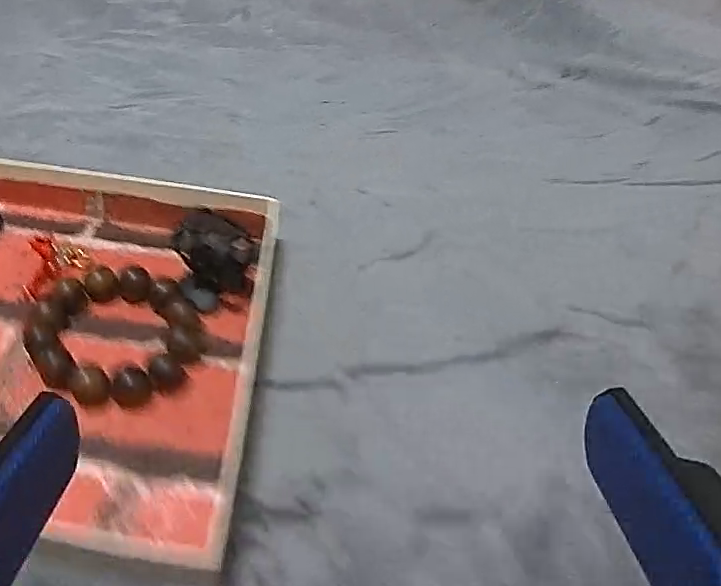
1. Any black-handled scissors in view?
no
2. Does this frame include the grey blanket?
yes
